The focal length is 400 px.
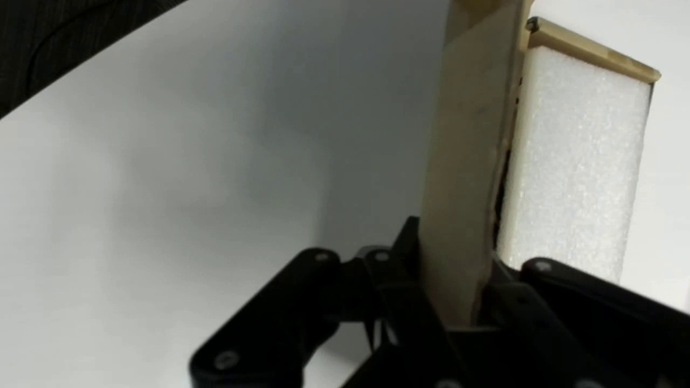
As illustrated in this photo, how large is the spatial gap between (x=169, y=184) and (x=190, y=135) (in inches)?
1.21

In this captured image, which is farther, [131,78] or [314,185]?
[314,185]

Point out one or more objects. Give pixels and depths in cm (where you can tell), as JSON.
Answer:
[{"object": "foam slab", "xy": [582, 156], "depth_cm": 24.5}, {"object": "lid", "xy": [474, 135]}]

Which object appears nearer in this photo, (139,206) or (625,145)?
(139,206)

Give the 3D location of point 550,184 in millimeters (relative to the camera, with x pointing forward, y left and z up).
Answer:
(238, -122, 7)

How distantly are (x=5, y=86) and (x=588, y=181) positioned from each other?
1060 millimetres

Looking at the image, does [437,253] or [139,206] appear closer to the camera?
[437,253]

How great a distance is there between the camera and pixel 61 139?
21.0 centimetres

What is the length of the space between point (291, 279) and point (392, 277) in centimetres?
2.9

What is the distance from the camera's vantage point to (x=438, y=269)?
0.127 metres

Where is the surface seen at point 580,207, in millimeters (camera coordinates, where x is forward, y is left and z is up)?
(249, -146, -7)

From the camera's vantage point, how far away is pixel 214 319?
9.78 inches

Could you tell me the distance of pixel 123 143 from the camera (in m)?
0.220

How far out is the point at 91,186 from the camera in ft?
0.712

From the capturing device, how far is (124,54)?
21.5 centimetres

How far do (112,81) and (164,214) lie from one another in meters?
0.078

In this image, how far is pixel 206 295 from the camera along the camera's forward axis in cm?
24.5

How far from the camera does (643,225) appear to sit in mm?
360
